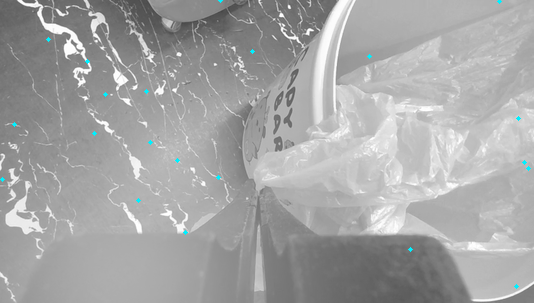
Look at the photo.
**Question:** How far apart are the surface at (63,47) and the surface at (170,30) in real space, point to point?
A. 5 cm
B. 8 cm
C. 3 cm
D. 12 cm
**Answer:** D

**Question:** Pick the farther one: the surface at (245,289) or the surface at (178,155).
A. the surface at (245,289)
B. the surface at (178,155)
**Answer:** B

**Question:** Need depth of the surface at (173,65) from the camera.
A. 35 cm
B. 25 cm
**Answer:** A

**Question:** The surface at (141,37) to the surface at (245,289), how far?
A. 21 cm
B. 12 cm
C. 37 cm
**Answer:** C

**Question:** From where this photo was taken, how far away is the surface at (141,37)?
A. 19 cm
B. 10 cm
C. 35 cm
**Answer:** C

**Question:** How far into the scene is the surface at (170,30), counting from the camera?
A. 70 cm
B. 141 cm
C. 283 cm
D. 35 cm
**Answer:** D

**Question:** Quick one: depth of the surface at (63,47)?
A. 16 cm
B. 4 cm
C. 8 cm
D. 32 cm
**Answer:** D

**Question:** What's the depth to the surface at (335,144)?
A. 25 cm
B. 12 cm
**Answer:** B

